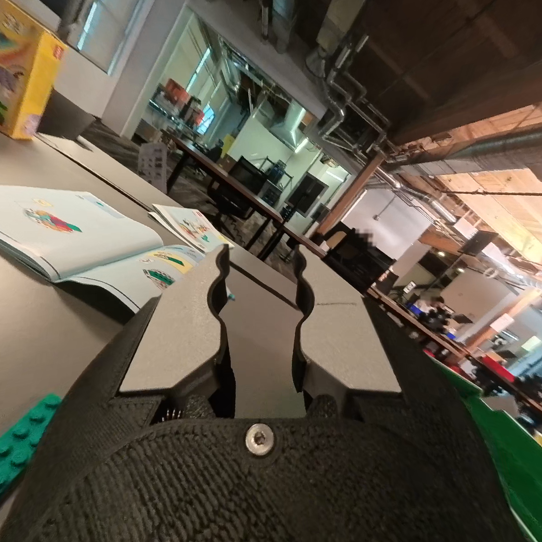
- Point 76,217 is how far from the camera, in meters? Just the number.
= 0.26
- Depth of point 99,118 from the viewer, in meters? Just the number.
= 4.34
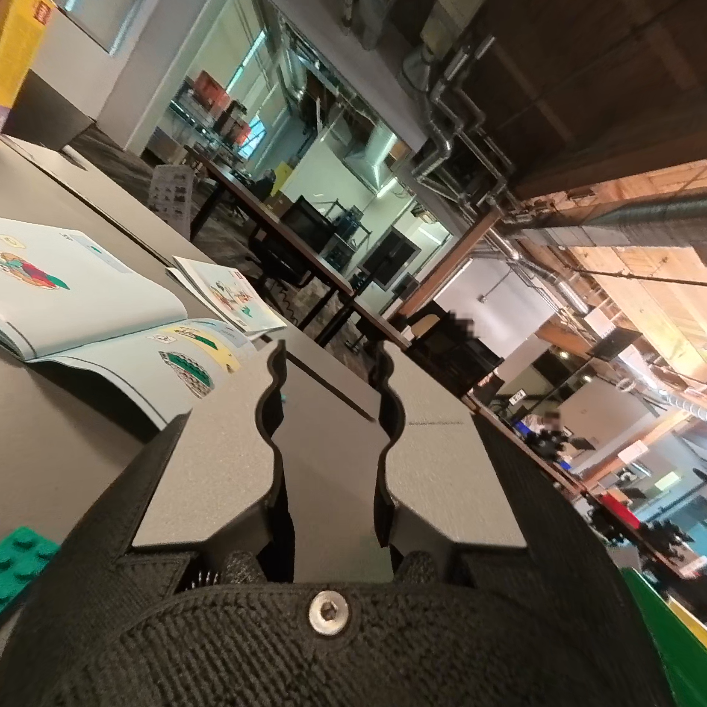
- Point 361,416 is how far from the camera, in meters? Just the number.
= 0.48
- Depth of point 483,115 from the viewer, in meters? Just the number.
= 4.40
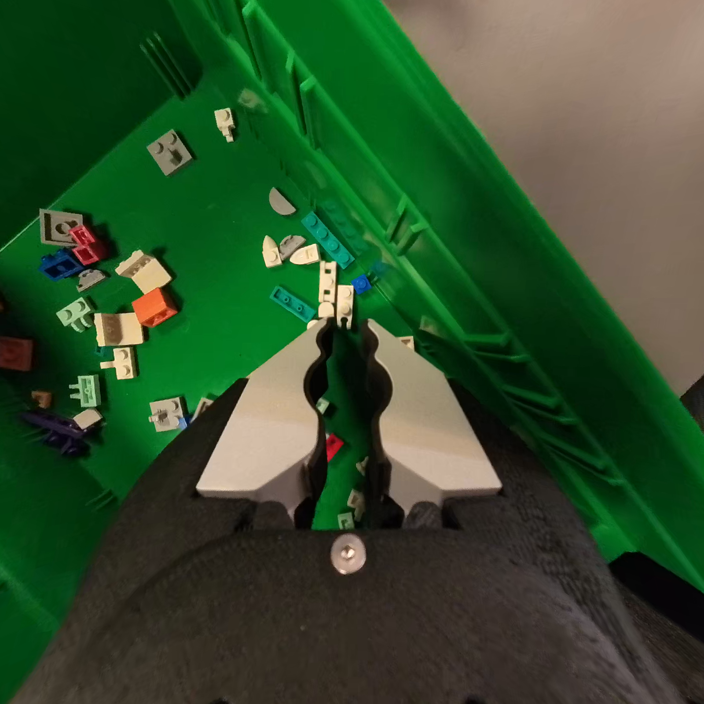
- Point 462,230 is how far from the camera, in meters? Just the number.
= 0.07
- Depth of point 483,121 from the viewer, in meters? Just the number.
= 0.15
